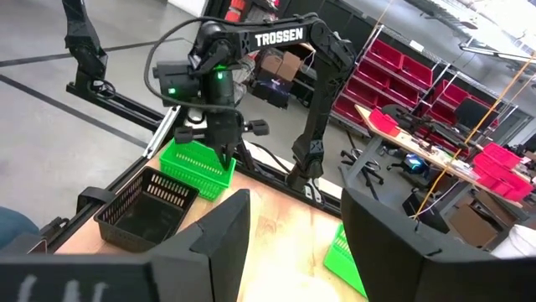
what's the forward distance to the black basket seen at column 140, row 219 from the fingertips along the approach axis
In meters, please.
Roughly 0.296 m ahead of the tips.
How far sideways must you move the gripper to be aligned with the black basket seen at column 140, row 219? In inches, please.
Roughly 9.1 in left.
